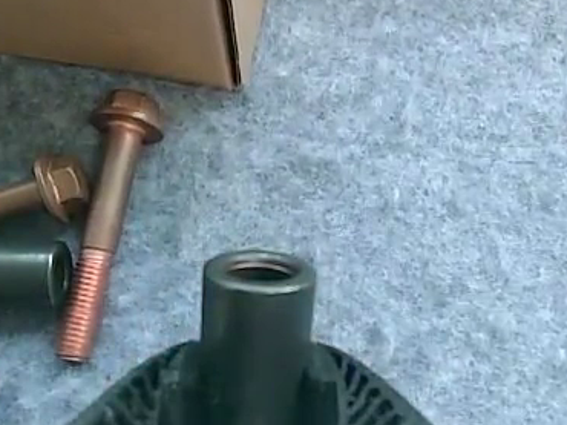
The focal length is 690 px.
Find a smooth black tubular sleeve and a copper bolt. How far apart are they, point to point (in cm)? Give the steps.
Smooth black tubular sleeve: at (253, 349), depth ≈ 11.4 cm
Copper bolt: at (131, 118), depth ≈ 19.1 cm
Difference across the image ≈ 6.7 cm
Depth difference = 19.1 - 11.4 = 7.7 cm
Straight-line distance = sqrt(difference across the image^2 + depth difference^2) = sqrt(6.7^2 + 7.7^2) = 10.2 cm
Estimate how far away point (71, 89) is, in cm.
20.9
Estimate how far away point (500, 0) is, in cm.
21.8
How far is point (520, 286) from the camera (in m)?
0.192
